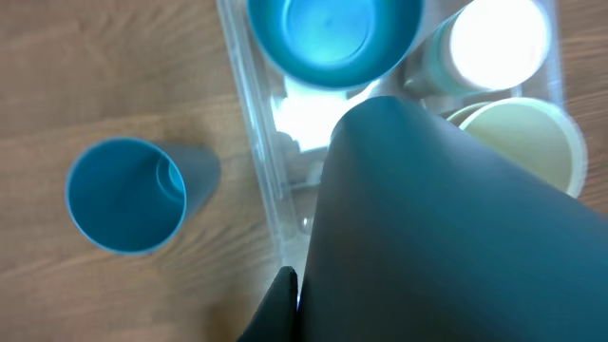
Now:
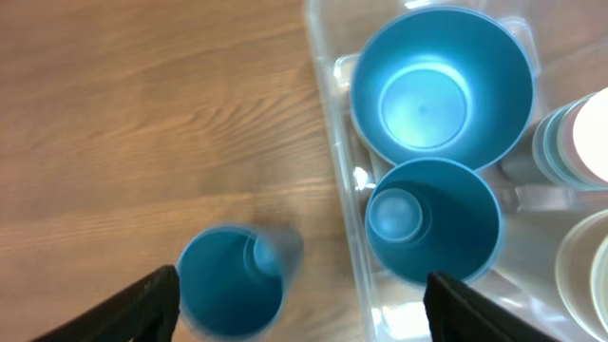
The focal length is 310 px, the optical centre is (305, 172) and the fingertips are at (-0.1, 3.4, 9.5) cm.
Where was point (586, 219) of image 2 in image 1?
[455, 114]
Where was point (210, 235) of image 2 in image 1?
[105, 149]
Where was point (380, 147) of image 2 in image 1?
[284, 65]
